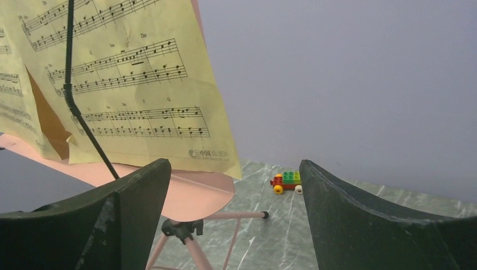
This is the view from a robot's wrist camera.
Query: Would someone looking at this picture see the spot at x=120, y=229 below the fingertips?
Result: Yes.
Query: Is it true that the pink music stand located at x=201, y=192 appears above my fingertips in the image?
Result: No.
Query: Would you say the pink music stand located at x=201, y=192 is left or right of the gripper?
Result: Looks like left.
